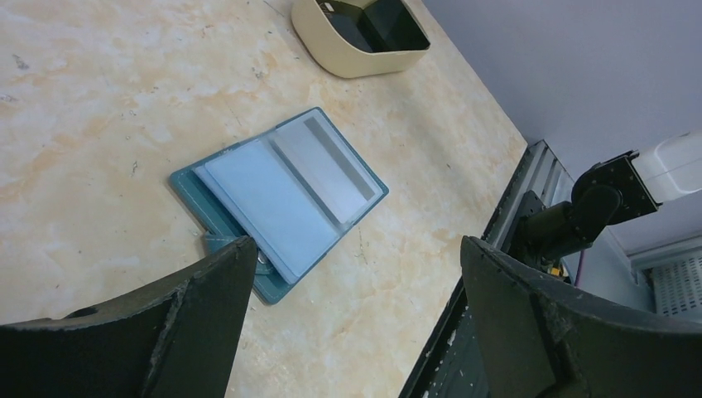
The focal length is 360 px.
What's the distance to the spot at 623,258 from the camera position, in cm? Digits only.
68.2
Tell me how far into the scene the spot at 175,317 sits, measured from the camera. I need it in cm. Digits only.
8.4
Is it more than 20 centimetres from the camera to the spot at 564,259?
Yes
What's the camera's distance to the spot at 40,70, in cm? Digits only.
20.4
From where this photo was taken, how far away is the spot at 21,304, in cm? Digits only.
15.9
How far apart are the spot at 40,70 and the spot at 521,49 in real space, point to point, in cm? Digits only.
69.4
